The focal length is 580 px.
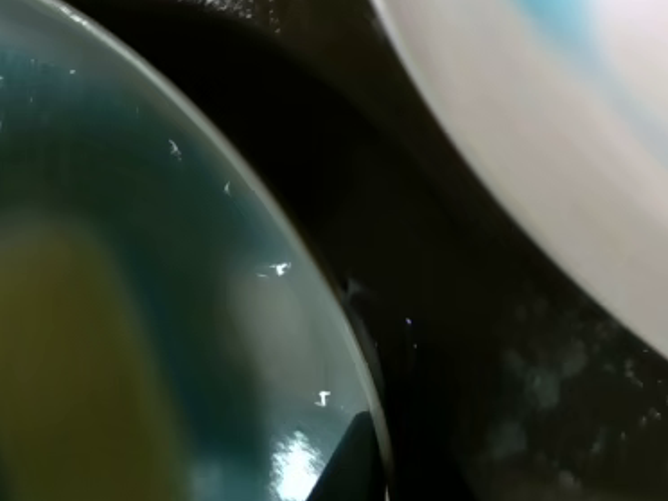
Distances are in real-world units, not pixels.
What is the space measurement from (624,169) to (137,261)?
0.09m

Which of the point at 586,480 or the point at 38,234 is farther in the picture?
the point at 38,234

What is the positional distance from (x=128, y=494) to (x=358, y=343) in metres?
0.06

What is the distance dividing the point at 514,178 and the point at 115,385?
0.284 feet

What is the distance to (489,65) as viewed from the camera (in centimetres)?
7.8

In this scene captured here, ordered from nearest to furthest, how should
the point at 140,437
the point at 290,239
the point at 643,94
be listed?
1. the point at 643,94
2. the point at 290,239
3. the point at 140,437

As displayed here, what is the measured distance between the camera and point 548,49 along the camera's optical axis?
0.244 ft

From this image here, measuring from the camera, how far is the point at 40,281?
12.1 centimetres

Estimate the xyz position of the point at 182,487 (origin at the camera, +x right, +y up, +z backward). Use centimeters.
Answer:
(-2.9, -4.6, -11.9)

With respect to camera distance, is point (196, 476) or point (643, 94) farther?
point (196, 476)

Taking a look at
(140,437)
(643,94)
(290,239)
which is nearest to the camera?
(643,94)

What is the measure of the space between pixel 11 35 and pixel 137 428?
0.253 feet

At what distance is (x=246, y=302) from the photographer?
0.10 m

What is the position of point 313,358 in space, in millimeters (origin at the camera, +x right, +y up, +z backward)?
(-3, -18, -102)

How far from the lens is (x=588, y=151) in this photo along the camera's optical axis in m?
0.08

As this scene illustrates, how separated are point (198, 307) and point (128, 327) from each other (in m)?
0.02

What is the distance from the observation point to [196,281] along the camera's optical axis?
0.11 meters

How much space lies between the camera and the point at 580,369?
0.279 feet

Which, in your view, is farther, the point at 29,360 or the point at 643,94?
the point at 29,360

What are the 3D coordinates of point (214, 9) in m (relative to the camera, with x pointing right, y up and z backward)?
(-0.019, 0.039, -0.096)

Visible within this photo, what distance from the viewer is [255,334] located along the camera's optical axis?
0.11 meters

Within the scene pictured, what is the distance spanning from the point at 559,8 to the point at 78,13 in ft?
0.27

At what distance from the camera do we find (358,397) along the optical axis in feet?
0.32
